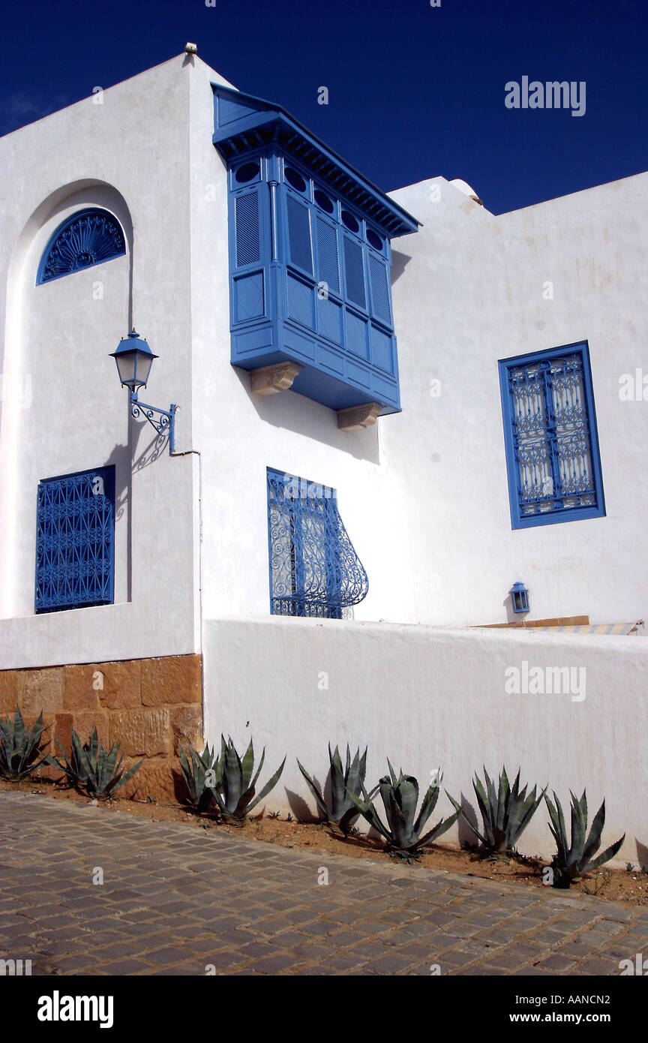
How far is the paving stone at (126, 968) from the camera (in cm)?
375.6
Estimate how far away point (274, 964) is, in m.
3.916
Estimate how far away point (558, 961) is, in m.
4.074
